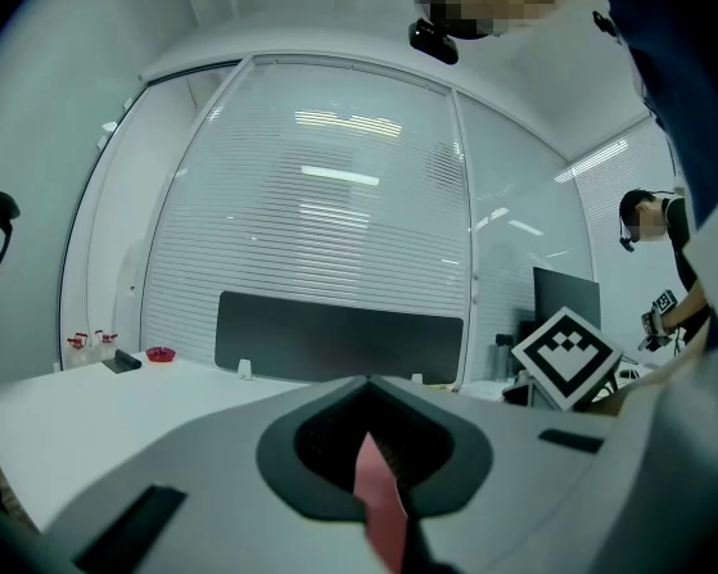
For this image, determine the depth of pixel (459, 270). Reply in plain English. Answer: 693 millimetres.
For this image, determine the depth of pixel (509, 335). Reply in plain English. Answer: 620 millimetres.
For this image, determine the depth of pixel (226, 302). Reply in plain English. Answer: 522 millimetres.
For this image, determine the depth of pixel (208, 384). Reply in plain English. Answer: 408 millimetres.
